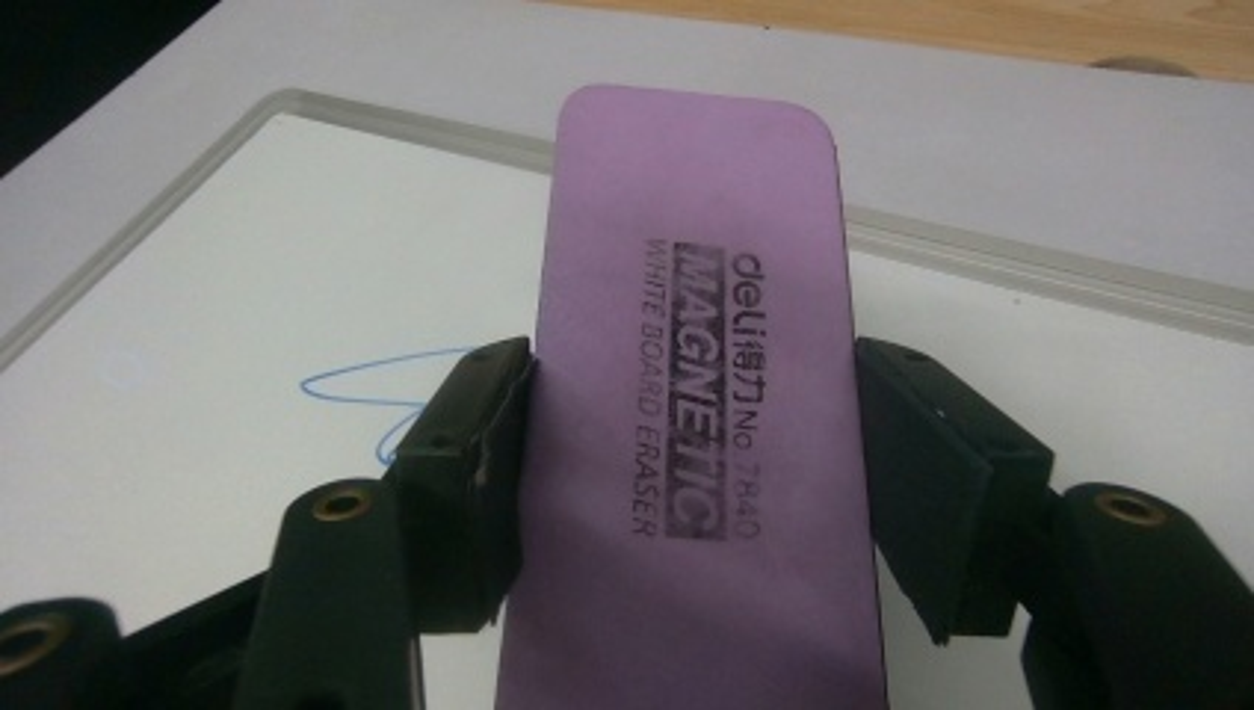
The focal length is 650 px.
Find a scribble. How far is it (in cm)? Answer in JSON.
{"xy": [314, 383], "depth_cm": 23.5}
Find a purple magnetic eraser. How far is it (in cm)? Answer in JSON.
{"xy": [693, 596], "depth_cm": 8.2}
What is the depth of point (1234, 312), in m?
0.175
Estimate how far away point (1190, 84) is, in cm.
22.9
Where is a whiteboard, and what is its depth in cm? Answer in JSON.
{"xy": [329, 261], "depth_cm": 26.8}
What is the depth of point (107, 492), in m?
0.229
